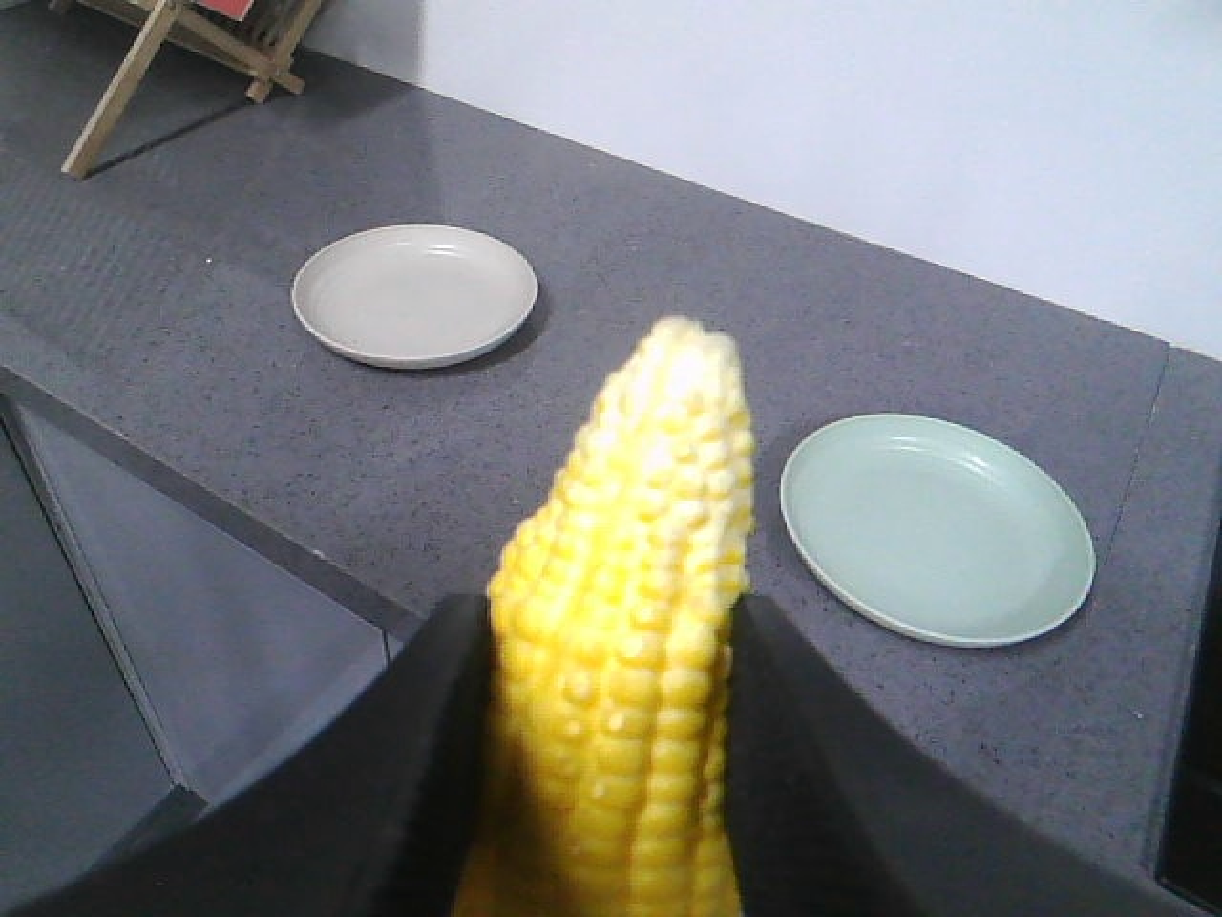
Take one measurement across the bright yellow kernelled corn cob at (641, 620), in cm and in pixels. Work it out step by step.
Physical size ~ 2.7 cm
Endpoints: (494, 615), (728, 623)
Size in the image = sqrt((728 - 494)**2 + (623 - 615)**2) = 234 px
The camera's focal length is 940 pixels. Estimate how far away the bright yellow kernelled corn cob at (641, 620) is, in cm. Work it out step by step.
Depth = focal length * physical size / size in the image = 940 * 2.7 / 234 = 10.8 cm
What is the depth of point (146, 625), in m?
0.907
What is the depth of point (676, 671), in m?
0.099
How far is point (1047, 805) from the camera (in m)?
0.505
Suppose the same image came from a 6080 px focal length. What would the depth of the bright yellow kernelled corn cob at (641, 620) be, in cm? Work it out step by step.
Depth = focal length * physical size / size in the image = 6080 * 2.7 / 234 = 70.2 cm
